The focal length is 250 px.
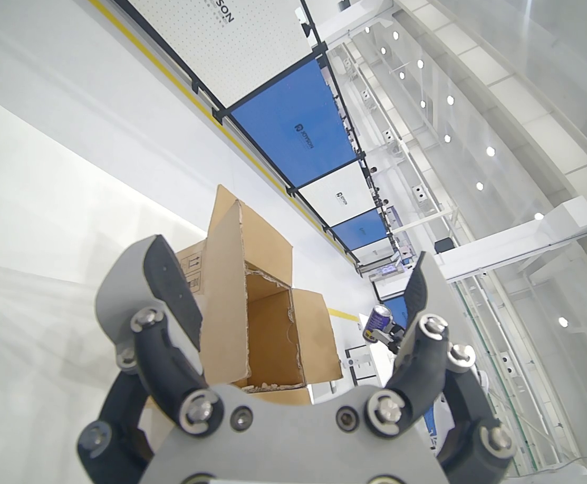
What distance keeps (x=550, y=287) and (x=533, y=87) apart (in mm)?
4477

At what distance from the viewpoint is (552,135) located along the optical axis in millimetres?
4556

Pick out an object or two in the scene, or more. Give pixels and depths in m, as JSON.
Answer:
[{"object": "box", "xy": [268, 326], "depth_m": 0.640}]

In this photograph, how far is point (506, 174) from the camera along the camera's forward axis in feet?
17.931

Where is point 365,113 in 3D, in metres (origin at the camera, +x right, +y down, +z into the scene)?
(2.040, -3.630, 7.023)

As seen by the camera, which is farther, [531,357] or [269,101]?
[531,357]

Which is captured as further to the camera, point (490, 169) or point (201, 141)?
point (490, 169)

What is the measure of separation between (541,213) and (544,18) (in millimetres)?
3622

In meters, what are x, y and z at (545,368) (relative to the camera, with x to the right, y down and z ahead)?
(6.329, 3.189, 5.758)

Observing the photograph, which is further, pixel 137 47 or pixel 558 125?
pixel 558 125

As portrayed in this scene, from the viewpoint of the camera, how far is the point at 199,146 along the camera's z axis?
197.8cm

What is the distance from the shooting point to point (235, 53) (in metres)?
1.989

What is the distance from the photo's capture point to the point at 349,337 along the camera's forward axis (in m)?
3.722

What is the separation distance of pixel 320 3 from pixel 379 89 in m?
2.811

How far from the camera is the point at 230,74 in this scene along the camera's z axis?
2129 mm

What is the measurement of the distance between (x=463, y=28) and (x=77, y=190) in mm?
8120

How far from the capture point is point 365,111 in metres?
7.026

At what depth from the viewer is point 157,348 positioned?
0.241 ft
